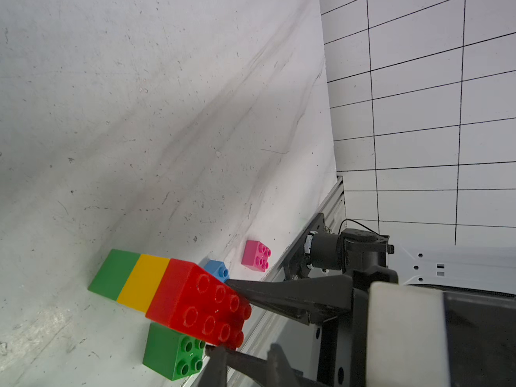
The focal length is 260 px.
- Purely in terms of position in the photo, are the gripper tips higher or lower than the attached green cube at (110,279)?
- Lower
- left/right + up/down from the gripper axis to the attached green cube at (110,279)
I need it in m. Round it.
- Left: 0.08 m, down: 0.03 m
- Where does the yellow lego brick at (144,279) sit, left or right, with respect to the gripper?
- Left
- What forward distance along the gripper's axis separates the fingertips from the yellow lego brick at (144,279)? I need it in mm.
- 59 mm
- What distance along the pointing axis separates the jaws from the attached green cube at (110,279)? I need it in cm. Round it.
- 7 cm
